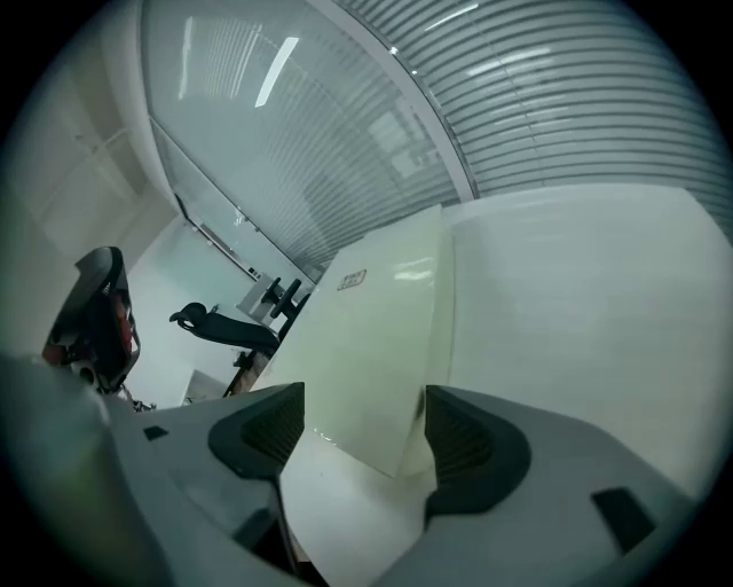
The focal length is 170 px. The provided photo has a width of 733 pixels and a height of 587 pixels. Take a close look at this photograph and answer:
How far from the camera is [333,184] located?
0.466m

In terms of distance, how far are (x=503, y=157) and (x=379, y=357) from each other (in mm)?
405

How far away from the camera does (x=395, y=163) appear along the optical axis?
1.124 feet

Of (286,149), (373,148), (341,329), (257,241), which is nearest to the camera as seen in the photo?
(341,329)

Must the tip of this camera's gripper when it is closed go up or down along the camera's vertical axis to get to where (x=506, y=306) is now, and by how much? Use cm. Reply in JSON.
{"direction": "up", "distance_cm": 4.1}

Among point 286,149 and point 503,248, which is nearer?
point 503,248

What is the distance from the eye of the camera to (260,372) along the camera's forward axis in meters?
1.921

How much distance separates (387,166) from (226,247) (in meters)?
2.833

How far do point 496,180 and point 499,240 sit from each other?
0.182 m

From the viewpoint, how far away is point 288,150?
0.413 meters

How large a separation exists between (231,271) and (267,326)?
1.694 m

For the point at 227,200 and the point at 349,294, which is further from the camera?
the point at 227,200

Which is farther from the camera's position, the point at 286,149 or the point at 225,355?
the point at 225,355

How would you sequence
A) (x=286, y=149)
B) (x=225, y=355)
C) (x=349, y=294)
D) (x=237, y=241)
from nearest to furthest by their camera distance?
(x=349, y=294)
(x=286, y=149)
(x=237, y=241)
(x=225, y=355)

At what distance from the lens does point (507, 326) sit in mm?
139

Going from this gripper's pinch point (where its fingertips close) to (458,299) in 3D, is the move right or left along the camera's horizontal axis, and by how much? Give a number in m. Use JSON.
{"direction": "right", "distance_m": 0.117}

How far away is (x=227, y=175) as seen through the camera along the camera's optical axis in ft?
2.015

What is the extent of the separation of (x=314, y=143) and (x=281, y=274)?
1.195 meters

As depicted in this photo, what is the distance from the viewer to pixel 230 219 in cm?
98.3

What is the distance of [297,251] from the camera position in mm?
934

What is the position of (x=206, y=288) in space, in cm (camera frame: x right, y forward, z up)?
(-230.1, 195.2, 10.2)

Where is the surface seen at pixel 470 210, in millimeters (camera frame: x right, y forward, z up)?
(201, 291, 167)

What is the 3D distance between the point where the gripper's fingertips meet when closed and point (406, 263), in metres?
0.136

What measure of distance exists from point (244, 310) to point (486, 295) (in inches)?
54.85

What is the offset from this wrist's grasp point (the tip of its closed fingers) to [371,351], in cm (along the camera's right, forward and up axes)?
(1.1, 3.7, 0.5)

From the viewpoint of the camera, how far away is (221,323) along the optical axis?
2.712 feet

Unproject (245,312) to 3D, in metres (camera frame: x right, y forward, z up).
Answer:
(-0.887, 1.108, -0.123)
